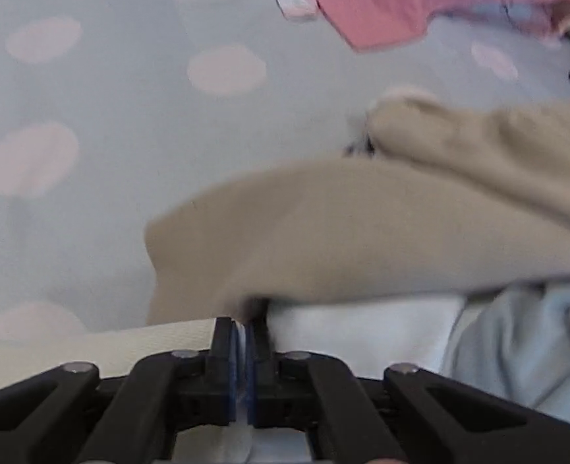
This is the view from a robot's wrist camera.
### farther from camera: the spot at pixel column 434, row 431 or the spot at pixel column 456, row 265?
spot at pixel column 456, row 265

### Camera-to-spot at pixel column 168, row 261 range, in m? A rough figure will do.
0.23

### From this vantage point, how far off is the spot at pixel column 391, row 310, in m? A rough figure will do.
0.14

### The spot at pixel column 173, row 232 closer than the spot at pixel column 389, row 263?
No

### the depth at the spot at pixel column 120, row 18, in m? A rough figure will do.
0.44

